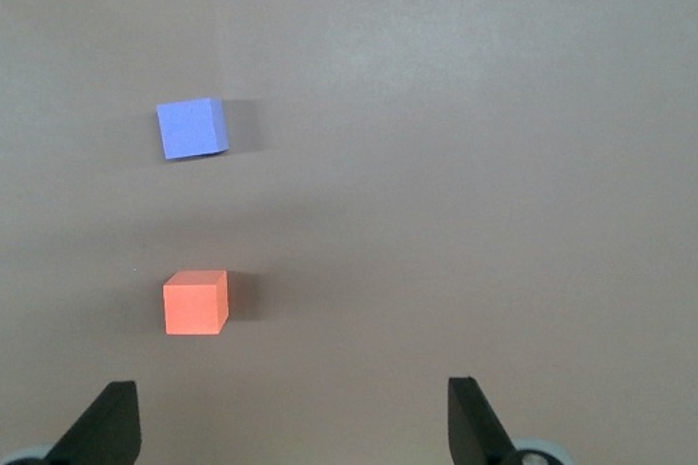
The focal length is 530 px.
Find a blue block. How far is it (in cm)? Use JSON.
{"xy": [191, 125], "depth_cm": 58.3}
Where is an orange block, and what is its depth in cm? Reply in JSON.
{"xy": [196, 295], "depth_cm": 61.1}
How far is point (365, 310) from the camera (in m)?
0.673
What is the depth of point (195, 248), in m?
0.664
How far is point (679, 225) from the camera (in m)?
0.645
